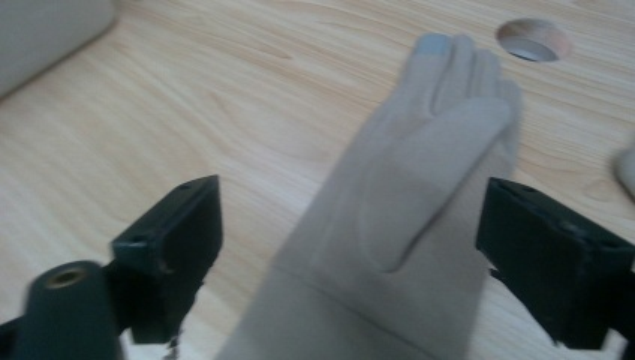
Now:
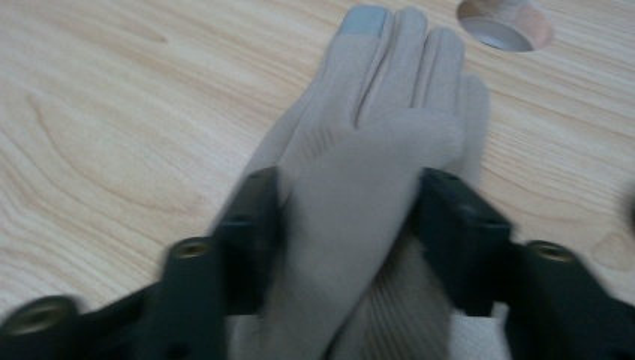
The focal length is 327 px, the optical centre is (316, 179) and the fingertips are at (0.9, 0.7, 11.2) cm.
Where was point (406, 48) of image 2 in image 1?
[461, 62]
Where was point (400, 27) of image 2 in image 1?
[456, 48]
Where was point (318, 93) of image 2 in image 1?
[404, 93]
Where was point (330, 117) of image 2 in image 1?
[415, 108]
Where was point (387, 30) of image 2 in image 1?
[447, 51]
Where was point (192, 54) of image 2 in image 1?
[309, 66]
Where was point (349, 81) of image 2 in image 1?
[425, 85]
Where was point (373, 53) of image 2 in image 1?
[439, 66]
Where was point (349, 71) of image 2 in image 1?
[424, 78]
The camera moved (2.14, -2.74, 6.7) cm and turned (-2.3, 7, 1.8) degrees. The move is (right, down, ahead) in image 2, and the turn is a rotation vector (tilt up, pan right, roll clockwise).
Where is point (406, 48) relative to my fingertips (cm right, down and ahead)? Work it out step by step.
Match in image 1: (461, 62)
Lens distortion: small
Corrected for the turn = (461, 62) rotated by (2.3, -7, -1.8) degrees = (413, 49)
Shift in x = 413 - 406 = 7 px, too small to triangulate
Depth ≈ 12.9 cm
Right of the camera = (x - centre x) · depth / focal length = (406 - 316) · 12.9 / 327 = 3.6 cm
Down from the camera = (y - centre y) · depth / focal length = (48 - 179) · 12.9 / 327 = -5.2 cm
From the fingertips = (right, down, depth) - fingertips = (3.6, -5.2, 12.9) - (0.9, 0.7, 11.2) = (2.7, -5.9, 1.7) cm
Is that point where the fingertips would close? no
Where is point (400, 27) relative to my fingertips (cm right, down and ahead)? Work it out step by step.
Match in image 1: (456, 48)
Lens distortion: small
Corrected for the turn = (456, 48) rotated by (2.3, -7, -1.8) degrees = (409, 35)
Shift in x = 409 - 400 = 9 px, too small to triangulate
Depth ≈ 14.0 cm
Right of the camera = (x - centre x) · depth / focal length = (400 - 316) · 14.0 / 327 = 3.6 cm
Down from the camera = (y - centre y) · depth / focal length = (27 - 179) · 14.0 / 327 = -6.5 cm
From the fingertips = (right, down, depth) - fingertips = (3.6, -6.5, 14.0) - (0.9, 0.7, 11.2) = (2.7, -7.2, 2.8) cm
Is that point where the fingertips would close? no
